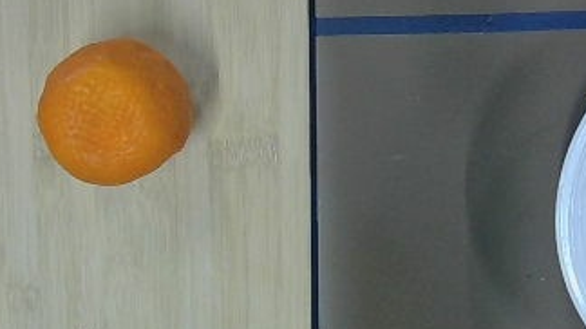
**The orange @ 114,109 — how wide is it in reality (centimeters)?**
7.2

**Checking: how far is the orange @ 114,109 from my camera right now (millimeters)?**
391

